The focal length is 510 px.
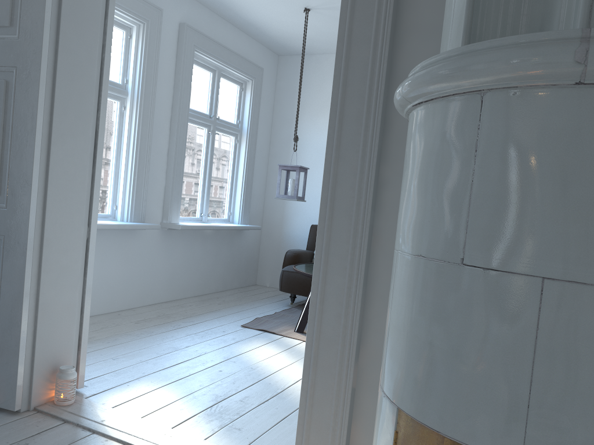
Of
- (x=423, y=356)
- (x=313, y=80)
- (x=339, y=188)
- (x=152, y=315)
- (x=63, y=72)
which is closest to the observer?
(x=423, y=356)

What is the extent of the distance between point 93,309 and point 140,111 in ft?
5.34

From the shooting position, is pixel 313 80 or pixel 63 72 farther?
pixel 313 80

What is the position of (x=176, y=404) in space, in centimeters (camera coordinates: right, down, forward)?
(-59, 84, 252)

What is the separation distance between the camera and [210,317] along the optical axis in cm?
438

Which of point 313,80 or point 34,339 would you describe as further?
point 313,80

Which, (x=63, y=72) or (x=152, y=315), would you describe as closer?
(x=63, y=72)

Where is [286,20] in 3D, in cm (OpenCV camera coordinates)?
(-10, -207, 502)

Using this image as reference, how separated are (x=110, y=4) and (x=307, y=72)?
387 centimetres

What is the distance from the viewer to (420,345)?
1.01m

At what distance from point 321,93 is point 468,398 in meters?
5.43

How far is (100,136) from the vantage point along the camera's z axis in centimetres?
246

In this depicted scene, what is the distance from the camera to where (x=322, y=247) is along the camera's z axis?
5.38ft

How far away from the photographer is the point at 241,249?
5.95 m

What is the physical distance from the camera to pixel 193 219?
5.17 meters

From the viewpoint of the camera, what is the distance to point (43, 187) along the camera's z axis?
223 cm

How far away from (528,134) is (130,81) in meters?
3.85

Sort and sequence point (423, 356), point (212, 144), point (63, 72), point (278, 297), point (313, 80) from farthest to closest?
point (313, 80)
point (278, 297)
point (212, 144)
point (63, 72)
point (423, 356)

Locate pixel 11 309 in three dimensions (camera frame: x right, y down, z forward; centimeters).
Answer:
(-122, 33, 220)

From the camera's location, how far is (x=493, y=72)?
0.86 m

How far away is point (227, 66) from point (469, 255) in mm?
4740

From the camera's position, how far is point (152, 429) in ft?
7.18

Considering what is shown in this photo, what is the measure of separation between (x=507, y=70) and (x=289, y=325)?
3.69 metres
